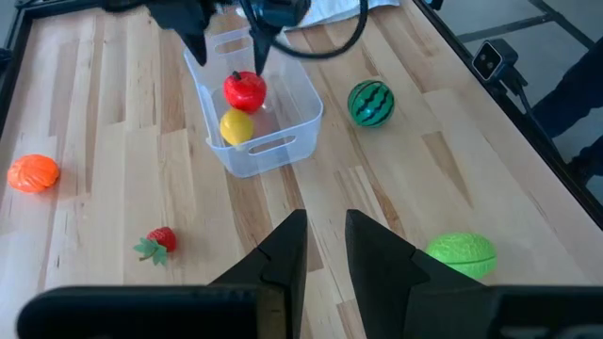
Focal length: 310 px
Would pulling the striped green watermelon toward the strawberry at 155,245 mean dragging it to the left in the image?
Yes.

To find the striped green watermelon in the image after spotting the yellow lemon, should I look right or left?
Right.

